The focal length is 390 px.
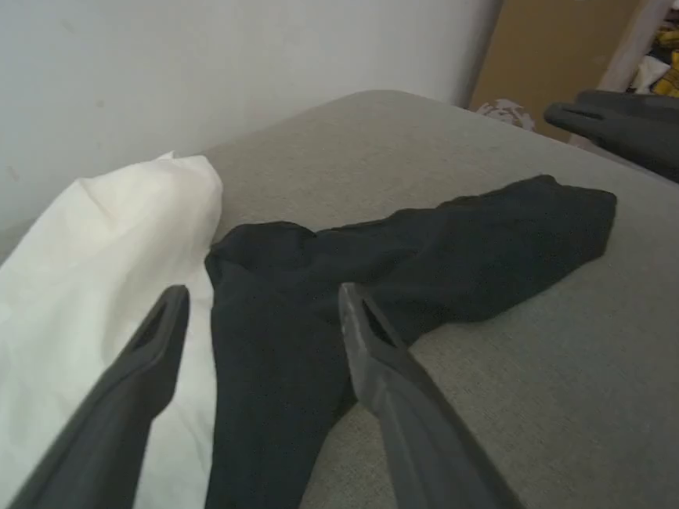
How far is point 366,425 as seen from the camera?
0.21m

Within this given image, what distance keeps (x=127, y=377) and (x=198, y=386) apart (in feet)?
0.45

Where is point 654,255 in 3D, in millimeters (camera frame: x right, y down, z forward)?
(258, 1, 352)

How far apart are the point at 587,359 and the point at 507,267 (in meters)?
0.07

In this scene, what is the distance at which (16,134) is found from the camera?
0.37m

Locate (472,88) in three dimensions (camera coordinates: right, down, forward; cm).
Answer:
(34.8, -44.0, 106.5)

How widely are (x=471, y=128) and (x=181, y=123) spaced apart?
0.38 metres

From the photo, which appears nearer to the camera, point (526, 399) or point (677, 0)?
point (526, 399)

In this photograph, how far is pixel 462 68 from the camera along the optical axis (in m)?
0.97

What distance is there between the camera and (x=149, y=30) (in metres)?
0.41

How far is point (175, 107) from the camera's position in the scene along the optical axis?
1.607 ft

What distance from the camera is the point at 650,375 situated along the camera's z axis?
273 millimetres

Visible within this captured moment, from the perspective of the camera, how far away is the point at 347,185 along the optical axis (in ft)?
1.20

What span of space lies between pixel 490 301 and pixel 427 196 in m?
0.12

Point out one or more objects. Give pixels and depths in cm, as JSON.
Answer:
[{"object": "sleeve", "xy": [446, 251], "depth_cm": 28.8}, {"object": "cardboard box", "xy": [554, 38], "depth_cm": 86.2}]

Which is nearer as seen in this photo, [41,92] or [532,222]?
[532,222]

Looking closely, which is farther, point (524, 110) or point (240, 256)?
point (524, 110)

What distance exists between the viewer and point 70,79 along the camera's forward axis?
0.38 meters
